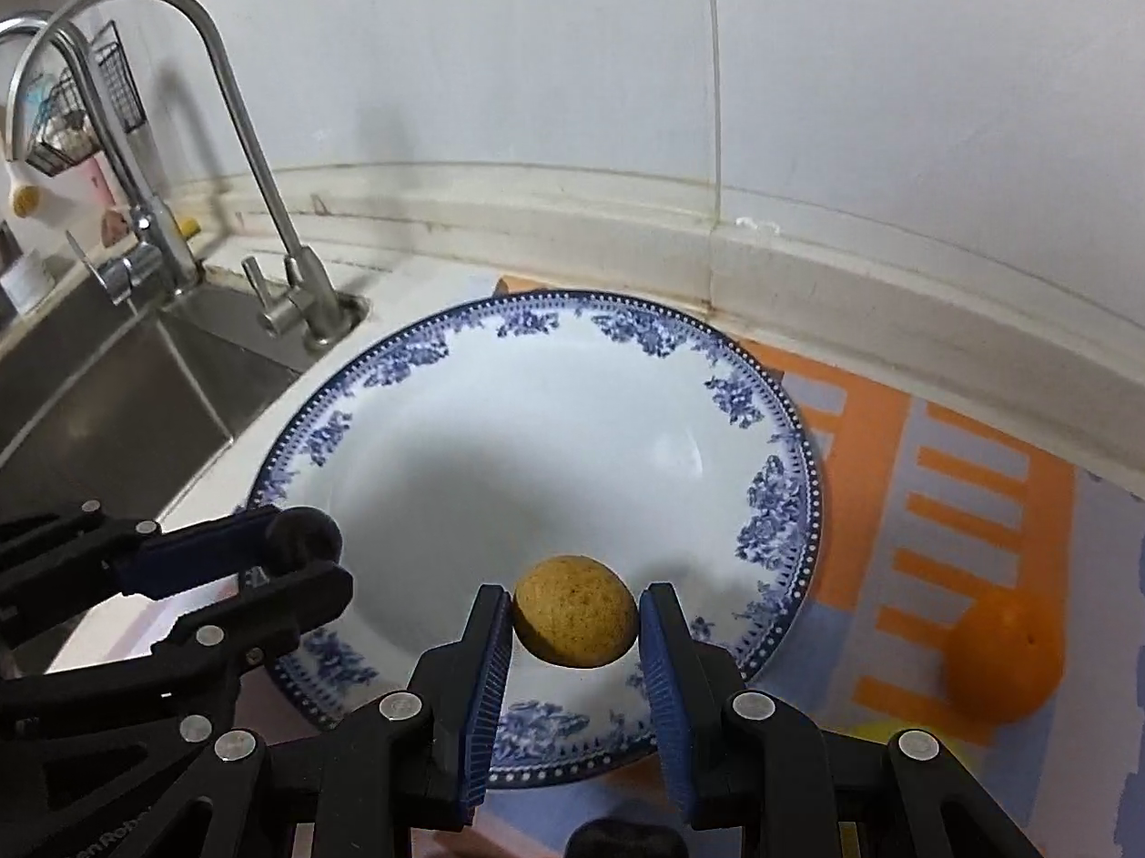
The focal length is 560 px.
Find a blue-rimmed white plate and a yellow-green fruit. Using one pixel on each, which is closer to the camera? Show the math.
Blue-rimmed white plate: at (508, 433), depth ≈ 22.2 cm
Yellow-green fruit: at (573, 605), depth ≈ 11.0 cm
Comparison: 11.0 < 22.2
Closer to the camera: yellow-green fruit
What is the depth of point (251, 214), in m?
0.43
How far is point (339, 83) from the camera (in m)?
0.29
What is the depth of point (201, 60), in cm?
32.2
